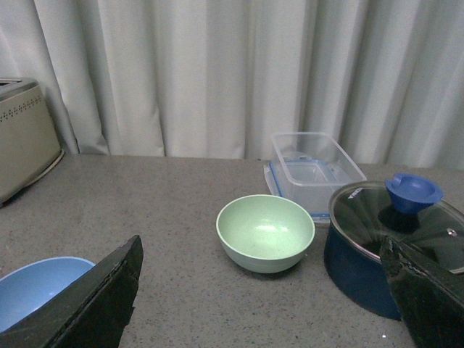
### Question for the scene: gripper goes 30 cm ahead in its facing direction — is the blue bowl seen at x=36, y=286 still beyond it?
Nope

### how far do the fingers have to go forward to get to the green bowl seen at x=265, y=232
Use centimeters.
27.1 cm along the approach axis.

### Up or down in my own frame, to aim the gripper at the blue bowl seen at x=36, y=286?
For pointing at the blue bowl seen at x=36, y=286, the required vertical shift in the gripper's frame is down.

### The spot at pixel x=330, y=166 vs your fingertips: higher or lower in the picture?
The spot at pixel x=330, y=166 is higher in the picture.

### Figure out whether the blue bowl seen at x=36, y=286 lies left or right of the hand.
Going by the photo, left.

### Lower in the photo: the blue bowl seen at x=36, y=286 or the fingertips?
In the photo, the blue bowl seen at x=36, y=286 appears lower than the fingertips.

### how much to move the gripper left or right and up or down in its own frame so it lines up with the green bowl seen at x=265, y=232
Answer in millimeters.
The gripper should go 43 mm to the right and 229 mm down.

